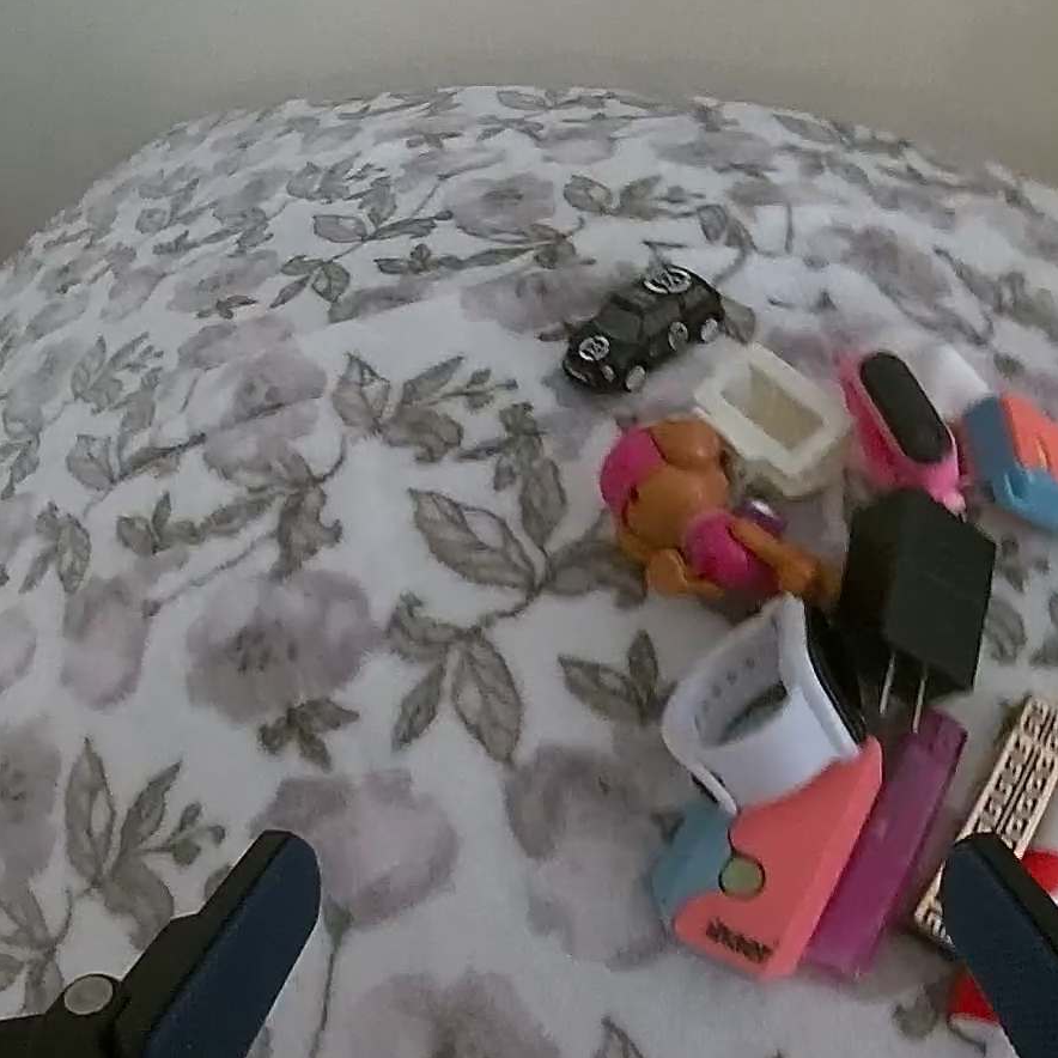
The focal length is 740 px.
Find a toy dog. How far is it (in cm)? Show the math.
Position in the image: (666, 482)
Edges: (621, 436), (755, 594)
Size in pixels = √((755 − 621)² + (594 − 436)²) = 207 px
True size ≈ 6.2 cm
Depth = focal length × true size ÷ size in pixels = 740 × 6.2 ÷ 207 = 22.2 cm
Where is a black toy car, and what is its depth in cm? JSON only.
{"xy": [673, 310], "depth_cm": 27.0}
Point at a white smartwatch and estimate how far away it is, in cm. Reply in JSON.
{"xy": [798, 682], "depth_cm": 16.3}
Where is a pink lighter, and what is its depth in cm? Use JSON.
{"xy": [879, 877], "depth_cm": 18.0}
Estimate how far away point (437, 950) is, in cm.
18.1
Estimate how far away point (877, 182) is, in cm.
36.4
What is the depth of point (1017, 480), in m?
0.20
